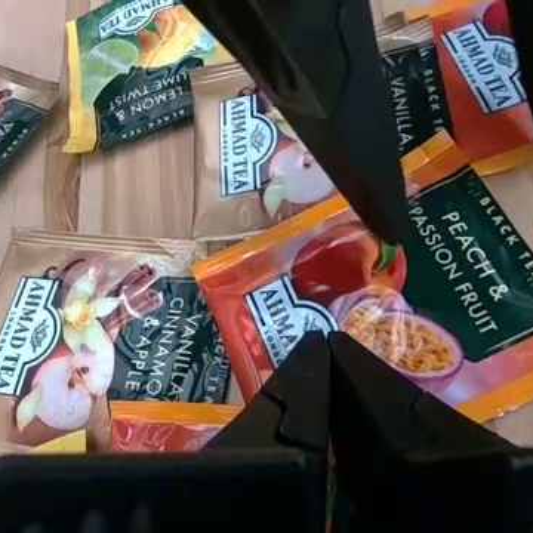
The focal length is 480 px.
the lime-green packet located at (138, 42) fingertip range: 0.14 m
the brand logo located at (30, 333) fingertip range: 0.09 m
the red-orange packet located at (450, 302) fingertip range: 0.03 m
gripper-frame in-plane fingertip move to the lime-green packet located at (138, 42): left: 0.07 m and up: 0.07 m
